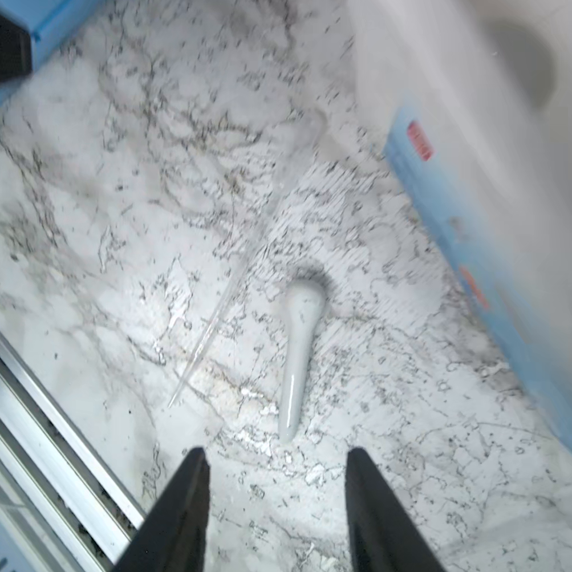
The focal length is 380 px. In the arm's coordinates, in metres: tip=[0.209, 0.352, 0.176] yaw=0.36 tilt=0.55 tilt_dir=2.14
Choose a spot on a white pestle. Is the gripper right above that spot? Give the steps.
White pestle: pixel (303, 312)
Going straight down, the gripper lands at: (304, 354)
Gap right in the image ≈ 0.000 m
Gap up in the image ≈ 0.026 m
Image right, in the arm's axes = (cos(yaw), sin(yaw)) = (cos(0.36), sin(0.36)) = (0.936, 0.352)
Image up, in the arm's axes = (-sin(yaw), cos(yaw)) = (-0.352, 0.936)
Move = gap right × image right + gap up × image up = 0.000 × (0.936, 0.352) + 0.026 × (-0.352, 0.936) = (-0.009, 0.024) m
New position = tip + move = (0.209, 0.352) + (-0.009, 0.024) = (0.200, 0.376) m
Distance to move = √((-0.009)² + 0.024²) = 0.026 m
Lined up (within 0.02 m)? 0.026 ≥ 0.02, so no
